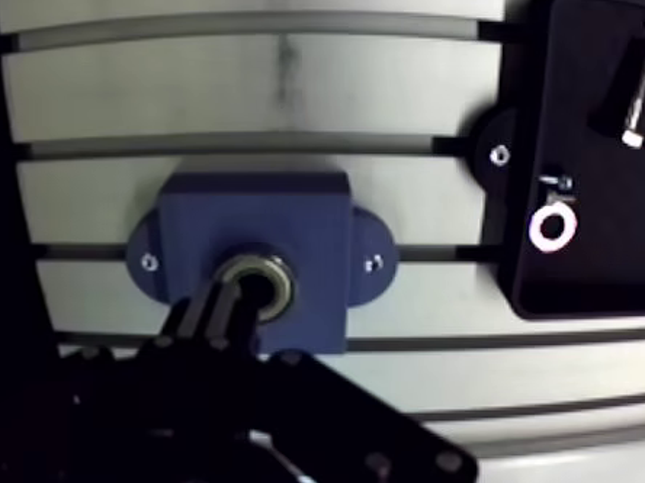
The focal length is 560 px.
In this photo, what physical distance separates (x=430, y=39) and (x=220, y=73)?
0.277 ft

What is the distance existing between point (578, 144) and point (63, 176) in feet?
0.748

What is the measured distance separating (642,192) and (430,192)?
0.106 m

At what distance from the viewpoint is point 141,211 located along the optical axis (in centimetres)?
23.7

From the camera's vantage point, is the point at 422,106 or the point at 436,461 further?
the point at 422,106

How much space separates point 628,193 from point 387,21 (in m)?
0.136

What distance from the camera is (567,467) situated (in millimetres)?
302

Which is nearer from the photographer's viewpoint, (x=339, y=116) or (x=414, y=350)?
(x=339, y=116)

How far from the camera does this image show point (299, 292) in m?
0.226

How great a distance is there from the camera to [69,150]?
23.2 cm

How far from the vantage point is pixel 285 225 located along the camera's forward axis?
0.703 ft

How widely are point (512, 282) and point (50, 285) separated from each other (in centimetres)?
21.8

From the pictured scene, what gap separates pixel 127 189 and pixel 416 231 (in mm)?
128

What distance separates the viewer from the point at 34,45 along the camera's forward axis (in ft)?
0.689

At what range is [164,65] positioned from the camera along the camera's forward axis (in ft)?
0.689

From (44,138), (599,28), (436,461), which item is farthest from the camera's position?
(44,138)

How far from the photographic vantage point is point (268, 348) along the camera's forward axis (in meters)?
0.238

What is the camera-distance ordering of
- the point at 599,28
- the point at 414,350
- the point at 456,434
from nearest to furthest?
the point at 599,28
the point at 414,350
the point at 456,434

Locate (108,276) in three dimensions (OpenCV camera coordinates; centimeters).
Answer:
(-10.1, 1.6, 25.0)

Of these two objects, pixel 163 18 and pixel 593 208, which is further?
pixel 593 208

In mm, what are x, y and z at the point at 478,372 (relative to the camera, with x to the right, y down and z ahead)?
(82, 68, 279)

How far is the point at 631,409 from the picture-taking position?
0.979 feet

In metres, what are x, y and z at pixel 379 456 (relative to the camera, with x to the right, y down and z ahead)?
(0.011, 0.040, 0.097)
